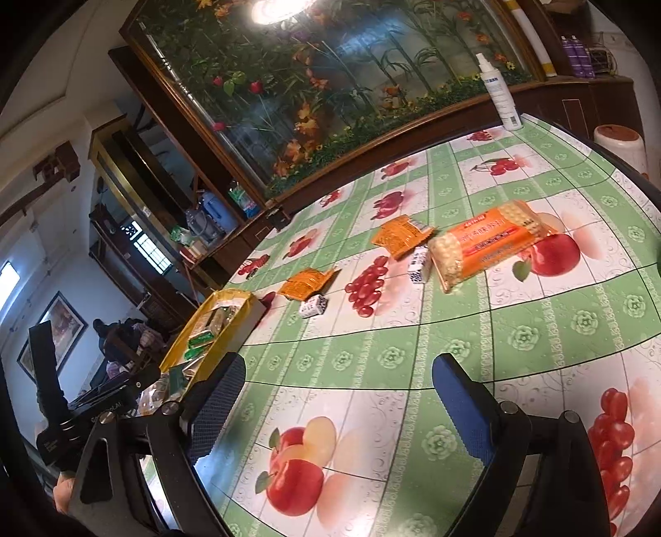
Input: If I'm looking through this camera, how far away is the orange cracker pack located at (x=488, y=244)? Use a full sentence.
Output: The z-distance from the camera to the orange cracker pack located at (x=488, y=244) is 18.5 centimeters.
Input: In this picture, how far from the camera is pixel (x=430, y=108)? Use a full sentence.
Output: The depth of pixel (x=430, y=108) is 92.8 centimeters.
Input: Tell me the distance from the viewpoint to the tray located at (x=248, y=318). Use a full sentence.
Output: Relative to the camera, the tray located at (x=248, y=318) sits at a depth of 36.3 centimeters.
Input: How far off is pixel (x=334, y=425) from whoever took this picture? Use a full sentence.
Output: In camera coordinates, pixel (x=334, y=425) has a depth of 17.4 centimeters.
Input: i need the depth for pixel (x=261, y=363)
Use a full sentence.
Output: The depth of pixel (x=261, y=363) is 29.2 centimeters.
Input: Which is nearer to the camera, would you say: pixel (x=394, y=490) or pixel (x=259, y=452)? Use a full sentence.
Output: Between pixel (x=394, y=490) and pixel (x=259, y=452), the one that comes first in depth is pixel (x=394, y=490).
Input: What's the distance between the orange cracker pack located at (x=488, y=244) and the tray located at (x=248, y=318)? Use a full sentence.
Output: Measured in 3D, the distance from the orange cracker pack located at (x=488, y=244) to the tray located at (x=248, y=318) is 32.5 centimeters.
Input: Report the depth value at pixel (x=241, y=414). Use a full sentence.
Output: The photo places pixel (x=241, y=414) at a depth of 24.2 centimeters.
